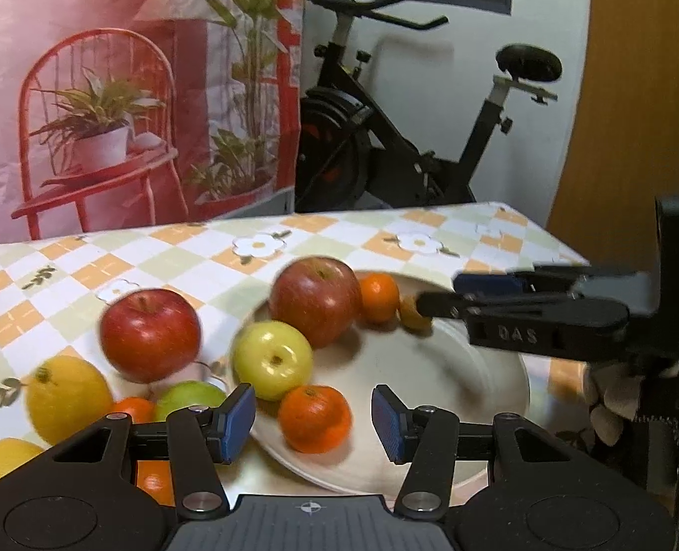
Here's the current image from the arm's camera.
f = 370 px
How far from the camera would you say the spot at pixel 353,346 is? Tell me briefly. The camera is 26.5 centimetres from the spot at pixel 353,346.
Distance from camera: which is greater, the spot at pixel 71,308 or the spot at pixel 411,253? Tell me briefly. The spot at pixel 411,253, it's more distant.
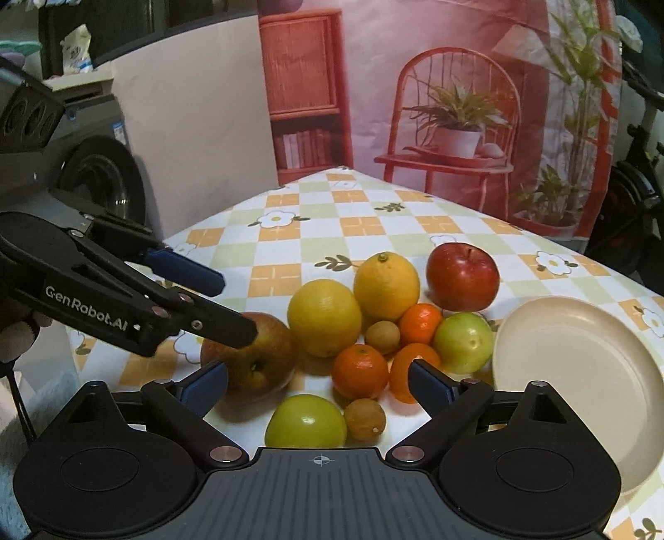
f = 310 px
How far from the camera would you say the spot at pixel 490,145 is? Tell me briefly. The camera is 74.9 centimetres from the spot at pixel 490,145.
Distance from camera: which is greater, the spot at pixel 172,194 or the spot at pixel 308,315? Tell me briefly. The spot at pixel 172,194, it's more distant.
